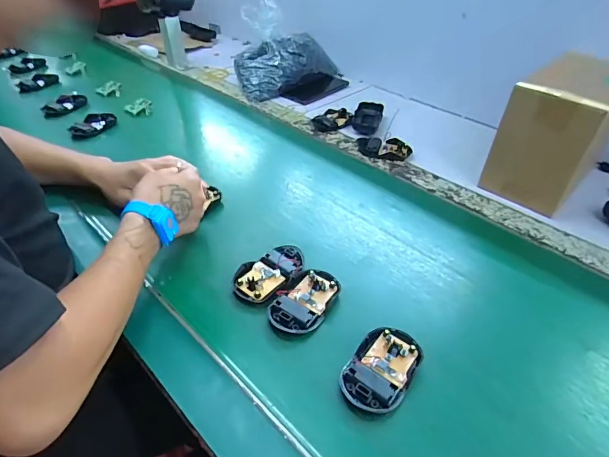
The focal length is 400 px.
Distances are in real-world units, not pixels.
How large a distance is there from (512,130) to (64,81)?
3.375 ft

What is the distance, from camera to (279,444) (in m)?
0.340

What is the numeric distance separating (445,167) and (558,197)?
0.233 metres

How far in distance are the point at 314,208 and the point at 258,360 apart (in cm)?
26.0

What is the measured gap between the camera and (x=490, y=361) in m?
0.441

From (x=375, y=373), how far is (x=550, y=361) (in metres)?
0.194

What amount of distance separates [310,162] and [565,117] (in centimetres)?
37.8

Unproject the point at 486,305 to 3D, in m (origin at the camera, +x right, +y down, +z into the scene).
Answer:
(0.211, 0.089, 0.462)

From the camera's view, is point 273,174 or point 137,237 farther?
point 273,174

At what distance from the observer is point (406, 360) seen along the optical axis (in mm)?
398

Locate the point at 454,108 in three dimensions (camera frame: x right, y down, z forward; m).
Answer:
(0.420, -0.335, 1.110)

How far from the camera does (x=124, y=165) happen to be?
581 mm

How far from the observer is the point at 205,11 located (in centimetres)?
132.6

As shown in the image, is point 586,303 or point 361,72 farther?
point 361,72

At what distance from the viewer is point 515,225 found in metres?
0.564

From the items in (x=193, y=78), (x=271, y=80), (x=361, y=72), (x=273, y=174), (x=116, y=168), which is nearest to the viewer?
(x=116, y=168)

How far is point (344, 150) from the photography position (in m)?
0.728

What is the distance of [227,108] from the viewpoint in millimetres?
869

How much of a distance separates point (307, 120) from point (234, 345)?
1.719ft

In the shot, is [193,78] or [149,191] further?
[193,78]

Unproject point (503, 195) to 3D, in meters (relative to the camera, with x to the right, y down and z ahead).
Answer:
(0.304, -0.050, 0.607)

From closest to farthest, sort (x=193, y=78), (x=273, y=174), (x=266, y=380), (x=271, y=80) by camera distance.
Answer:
(x=266, y=380)
(x=273, y=174)
(x=271, y=80)
(x=193, y=78)

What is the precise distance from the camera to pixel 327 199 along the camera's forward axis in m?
0.622
